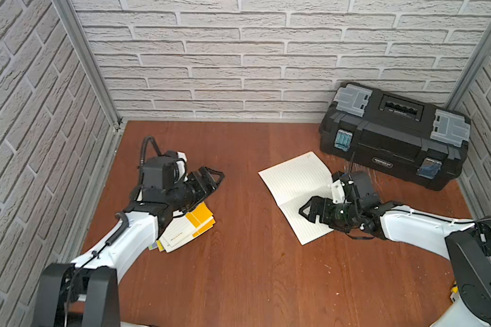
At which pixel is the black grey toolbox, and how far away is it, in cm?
(426, 144), 94.4 cm
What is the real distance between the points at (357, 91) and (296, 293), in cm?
62.3
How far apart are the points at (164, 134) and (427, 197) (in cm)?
88.2
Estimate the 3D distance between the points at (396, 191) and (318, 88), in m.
0.42
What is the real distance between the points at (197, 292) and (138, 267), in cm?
17.3
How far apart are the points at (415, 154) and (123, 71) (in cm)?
93.4
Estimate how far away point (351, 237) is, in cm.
80.5
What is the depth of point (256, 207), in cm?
101.2
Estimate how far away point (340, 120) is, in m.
1.01
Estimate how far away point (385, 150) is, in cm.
100.6
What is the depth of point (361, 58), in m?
1.08
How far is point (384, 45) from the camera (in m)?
1.04
